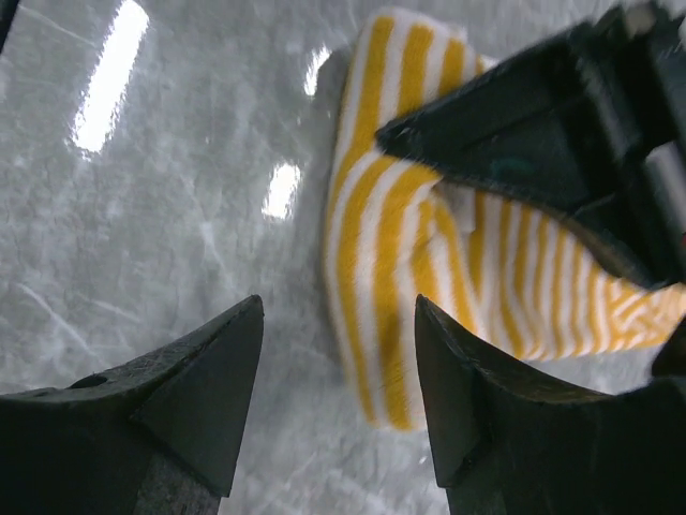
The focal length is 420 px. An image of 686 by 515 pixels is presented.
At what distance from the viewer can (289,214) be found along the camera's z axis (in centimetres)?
21.0

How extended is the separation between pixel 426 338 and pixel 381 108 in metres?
0.110

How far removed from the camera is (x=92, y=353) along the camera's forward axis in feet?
0.601

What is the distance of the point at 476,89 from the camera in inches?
6.64

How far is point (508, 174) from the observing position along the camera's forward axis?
170 mm

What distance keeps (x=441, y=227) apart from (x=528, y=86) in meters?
0.069

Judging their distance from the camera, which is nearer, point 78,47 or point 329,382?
point 78,47

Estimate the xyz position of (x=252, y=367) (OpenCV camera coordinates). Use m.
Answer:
(-0.032, 0.036, 0.134)

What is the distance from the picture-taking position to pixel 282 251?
8.28 inches

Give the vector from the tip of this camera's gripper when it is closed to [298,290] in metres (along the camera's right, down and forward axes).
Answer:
(-0.022, -0.001, 0.066)

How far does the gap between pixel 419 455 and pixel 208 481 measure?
0.620 ft

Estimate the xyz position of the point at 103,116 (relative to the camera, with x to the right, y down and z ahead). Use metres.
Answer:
(-0.105, -0.059, 0.176)

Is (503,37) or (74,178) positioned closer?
(74,178)

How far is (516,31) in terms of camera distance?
250mm

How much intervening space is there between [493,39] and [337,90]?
10.5 cm

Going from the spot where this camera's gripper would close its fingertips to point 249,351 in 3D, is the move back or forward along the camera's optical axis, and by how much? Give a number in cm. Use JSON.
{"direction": "back", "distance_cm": 1.9}

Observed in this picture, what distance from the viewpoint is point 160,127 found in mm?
185

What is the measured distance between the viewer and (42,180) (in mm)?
170

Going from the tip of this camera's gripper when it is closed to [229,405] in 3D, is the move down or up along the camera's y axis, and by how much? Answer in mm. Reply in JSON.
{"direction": "down", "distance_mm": 21}

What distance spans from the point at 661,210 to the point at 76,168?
8.86 inches

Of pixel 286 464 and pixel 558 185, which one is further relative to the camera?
pixel 286 464

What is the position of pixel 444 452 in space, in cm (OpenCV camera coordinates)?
(2.2, 4.6, 9.9)

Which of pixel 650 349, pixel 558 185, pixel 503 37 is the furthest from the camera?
pixel 650 349

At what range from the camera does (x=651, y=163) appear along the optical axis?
14.2 cm

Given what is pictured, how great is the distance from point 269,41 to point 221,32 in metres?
0.022

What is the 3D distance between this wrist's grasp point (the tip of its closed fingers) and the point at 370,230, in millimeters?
48

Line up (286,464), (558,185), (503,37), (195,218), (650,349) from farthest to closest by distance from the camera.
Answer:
(650,349)
(503,37)
(286,464)
(195,218)
(558,185)
